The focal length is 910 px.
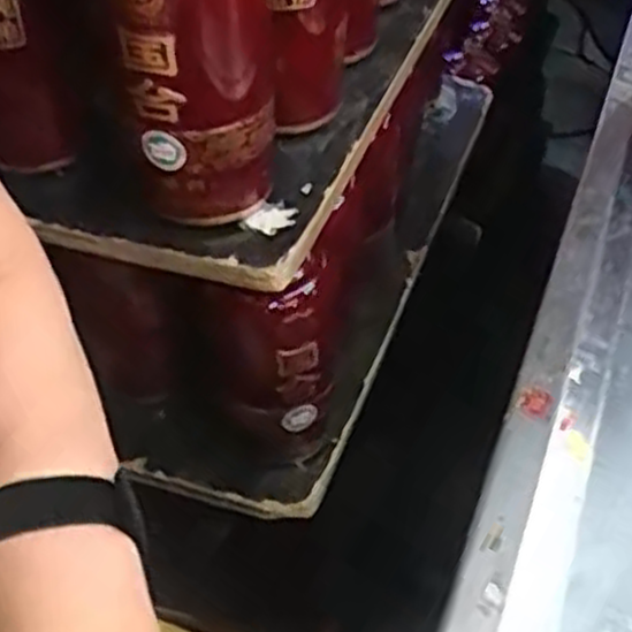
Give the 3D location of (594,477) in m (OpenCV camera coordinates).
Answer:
(0.133, 0.077, 0.433)

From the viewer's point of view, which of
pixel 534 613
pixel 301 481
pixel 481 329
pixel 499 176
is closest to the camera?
pixel 534 613

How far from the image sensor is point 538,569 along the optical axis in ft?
1.291

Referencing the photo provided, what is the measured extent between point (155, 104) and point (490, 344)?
0.939 m

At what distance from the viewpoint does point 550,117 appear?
1.676m

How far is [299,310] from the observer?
0.549 m

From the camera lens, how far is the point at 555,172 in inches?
68.39

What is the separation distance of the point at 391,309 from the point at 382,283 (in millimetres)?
25

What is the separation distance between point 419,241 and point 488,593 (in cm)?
48.1

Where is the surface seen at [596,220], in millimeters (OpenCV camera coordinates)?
(172, -58, 549)

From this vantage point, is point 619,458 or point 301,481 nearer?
point 619,458

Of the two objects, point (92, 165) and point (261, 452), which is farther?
point (261, 452)

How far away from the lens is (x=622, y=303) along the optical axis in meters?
0.503

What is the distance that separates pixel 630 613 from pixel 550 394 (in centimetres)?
11.7

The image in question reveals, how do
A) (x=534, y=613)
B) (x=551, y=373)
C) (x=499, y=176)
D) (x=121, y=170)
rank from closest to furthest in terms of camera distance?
(x=534, y=613), (x=551, y=373), (x=121, y=170), (x=499, y=176)

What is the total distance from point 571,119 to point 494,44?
538 mm

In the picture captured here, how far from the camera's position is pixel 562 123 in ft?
5.460

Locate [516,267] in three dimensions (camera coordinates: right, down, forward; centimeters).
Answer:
(26.9, -6.5, 121.2)

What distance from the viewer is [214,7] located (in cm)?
45.8

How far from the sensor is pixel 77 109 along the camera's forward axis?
1.734 ft

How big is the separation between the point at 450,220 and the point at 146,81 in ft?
2.696

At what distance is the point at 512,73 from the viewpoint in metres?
1.673

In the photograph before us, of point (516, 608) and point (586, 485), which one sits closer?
point (516, 608)
